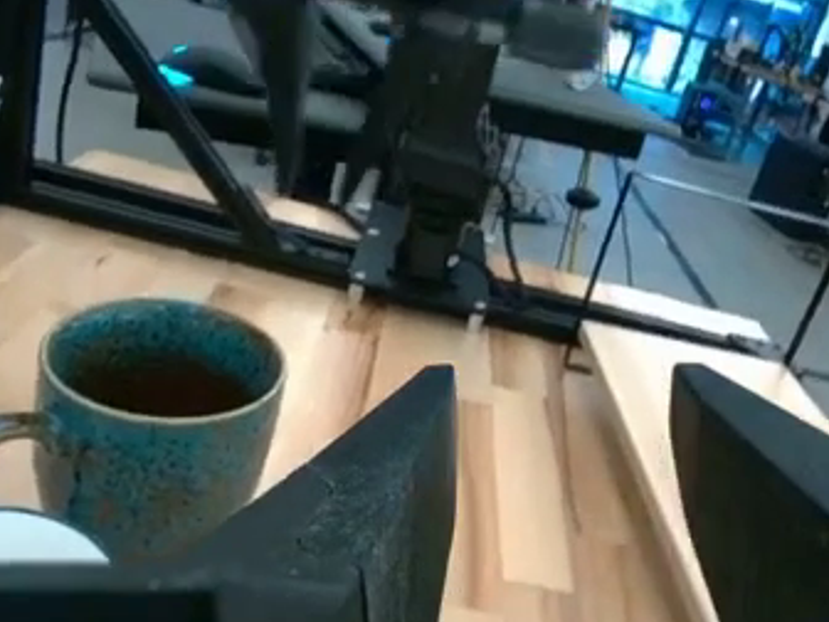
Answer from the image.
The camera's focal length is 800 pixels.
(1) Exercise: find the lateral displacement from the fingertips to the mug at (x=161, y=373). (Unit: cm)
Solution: left by 17.5cm
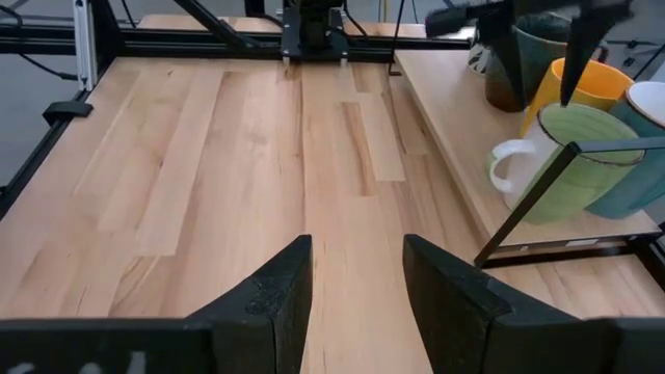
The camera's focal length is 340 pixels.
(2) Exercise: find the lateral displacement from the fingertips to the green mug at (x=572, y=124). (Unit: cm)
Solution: right by 22.2cm
